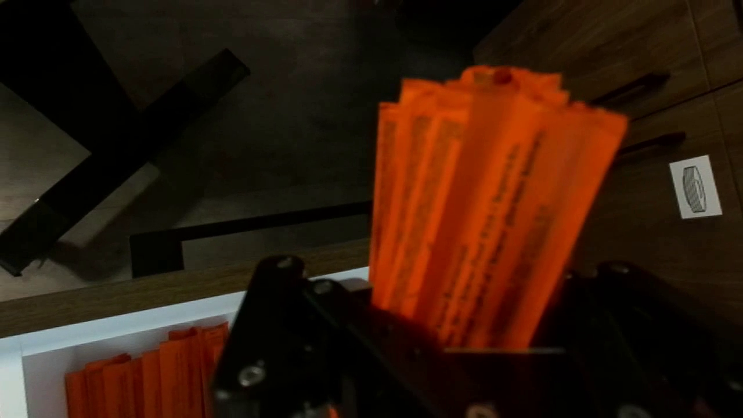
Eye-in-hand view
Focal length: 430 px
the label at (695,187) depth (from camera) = 27.8 inches
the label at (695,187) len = 3.9 inches
